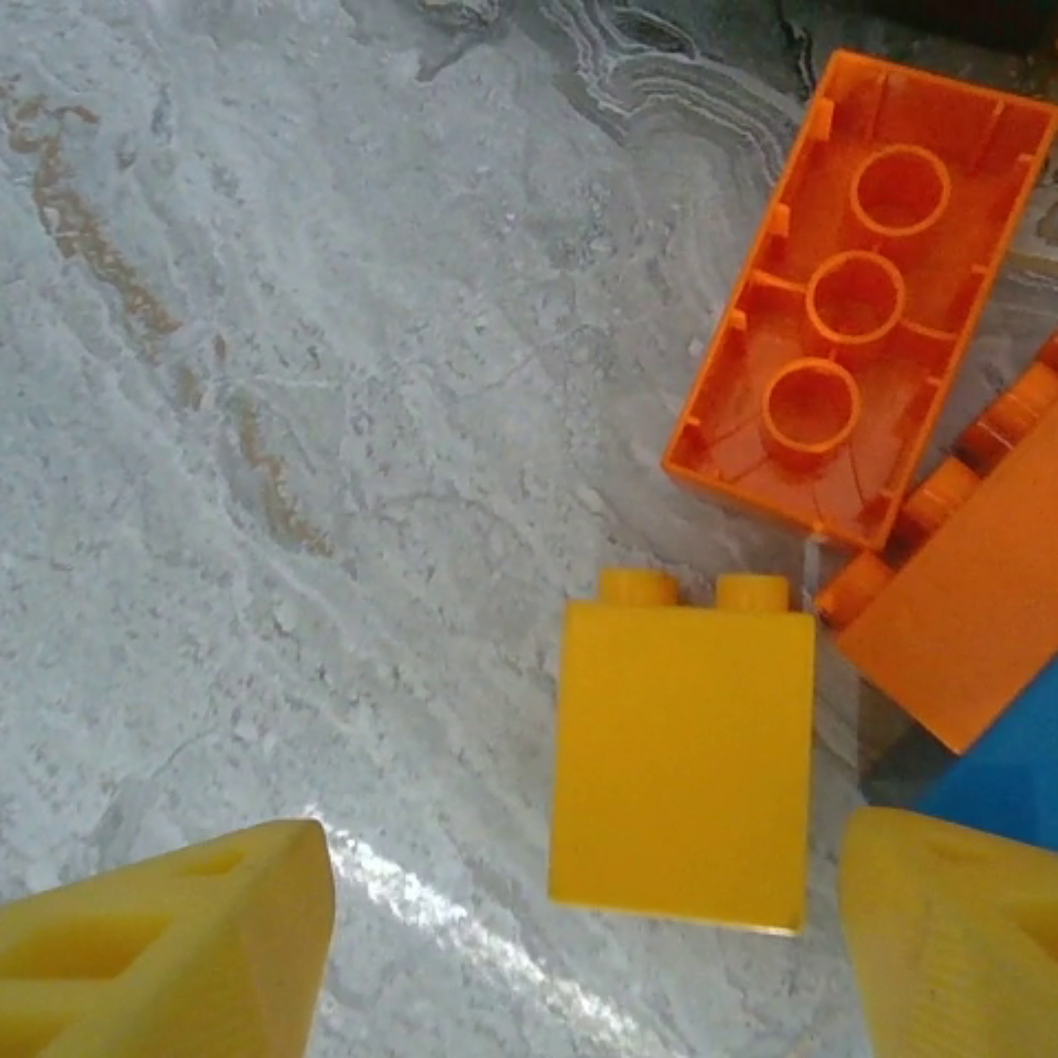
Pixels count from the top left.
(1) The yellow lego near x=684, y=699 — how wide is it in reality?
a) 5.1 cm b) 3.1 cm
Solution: b
